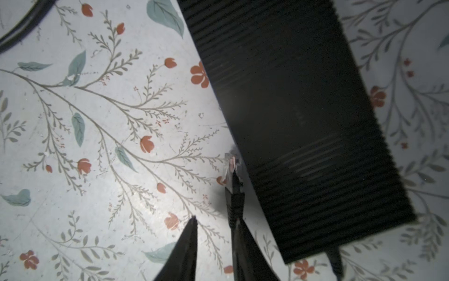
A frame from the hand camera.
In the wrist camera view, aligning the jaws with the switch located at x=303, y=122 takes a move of 44mm to the right and 59mm up.
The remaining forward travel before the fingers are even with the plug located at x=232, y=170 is 17mm.
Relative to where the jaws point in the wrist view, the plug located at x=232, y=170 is 26mm up.
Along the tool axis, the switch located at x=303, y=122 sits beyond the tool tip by 9mm.
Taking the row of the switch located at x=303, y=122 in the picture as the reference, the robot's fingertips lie below it.
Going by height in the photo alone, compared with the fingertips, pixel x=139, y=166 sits higher.
